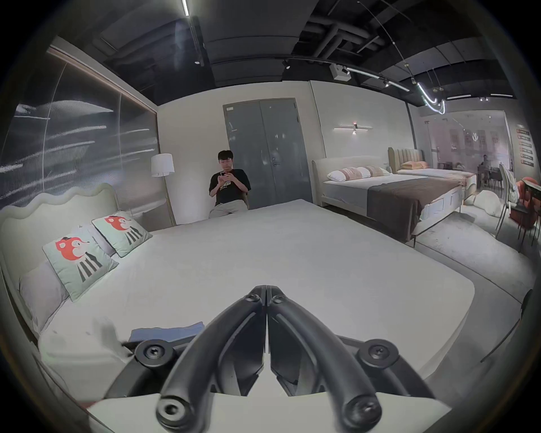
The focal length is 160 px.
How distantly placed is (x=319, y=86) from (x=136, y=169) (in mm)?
3834

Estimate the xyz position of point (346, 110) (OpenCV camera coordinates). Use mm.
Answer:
(1727, -2425, 2862)

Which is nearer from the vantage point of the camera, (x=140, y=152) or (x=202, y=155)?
(x=140, y=152)

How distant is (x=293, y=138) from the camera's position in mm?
2884

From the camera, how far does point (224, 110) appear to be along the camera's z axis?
100.20 inches

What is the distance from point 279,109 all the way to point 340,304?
3.343 meters

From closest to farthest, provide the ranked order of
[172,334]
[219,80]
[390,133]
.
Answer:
[172,334]
[219,80]
[390,133]

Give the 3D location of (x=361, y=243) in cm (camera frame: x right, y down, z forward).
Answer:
(34.7, 9.9, 54.5)

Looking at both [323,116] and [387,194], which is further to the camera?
[323,116]

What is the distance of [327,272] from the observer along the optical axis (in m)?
0.433

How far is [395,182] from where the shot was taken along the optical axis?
5.441 feet

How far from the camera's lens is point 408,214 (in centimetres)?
111.2

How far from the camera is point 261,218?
1143mm

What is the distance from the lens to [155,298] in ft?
1.305

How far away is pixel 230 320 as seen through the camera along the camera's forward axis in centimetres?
6.9

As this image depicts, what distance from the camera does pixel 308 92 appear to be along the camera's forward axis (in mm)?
2669

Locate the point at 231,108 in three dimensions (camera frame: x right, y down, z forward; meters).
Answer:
(-0.755, -2.096, 2.555)

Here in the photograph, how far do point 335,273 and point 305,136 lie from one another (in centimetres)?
310.6

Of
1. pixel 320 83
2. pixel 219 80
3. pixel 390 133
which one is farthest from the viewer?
pixel 390 133

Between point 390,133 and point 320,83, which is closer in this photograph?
point 320,83

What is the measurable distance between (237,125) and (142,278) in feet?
9.637

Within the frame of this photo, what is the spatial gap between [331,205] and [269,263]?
2502 mm

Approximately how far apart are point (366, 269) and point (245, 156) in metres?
2.853
